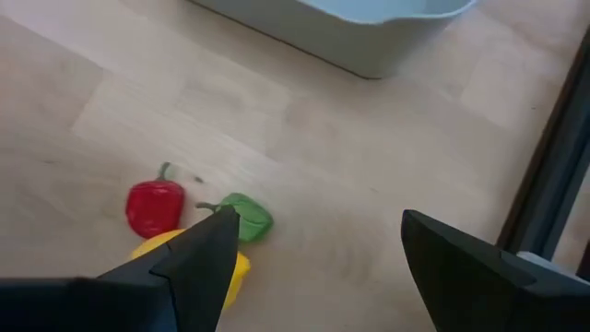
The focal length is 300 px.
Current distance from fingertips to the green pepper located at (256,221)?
7.1 centimeters.
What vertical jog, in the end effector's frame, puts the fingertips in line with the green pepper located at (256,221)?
Down: 3.3 centimeters.
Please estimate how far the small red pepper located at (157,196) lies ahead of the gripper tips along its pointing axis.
5.8 centimeters.
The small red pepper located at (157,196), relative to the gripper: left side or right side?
Left.
